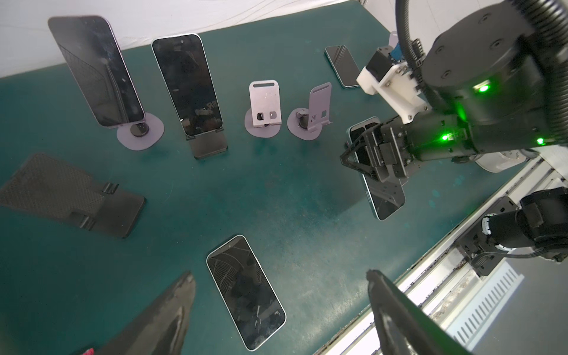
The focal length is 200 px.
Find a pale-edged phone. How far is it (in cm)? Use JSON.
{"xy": [245, 292], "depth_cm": 32.0}
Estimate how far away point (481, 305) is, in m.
0.362
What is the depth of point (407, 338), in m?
0.069
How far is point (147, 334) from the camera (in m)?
0.062
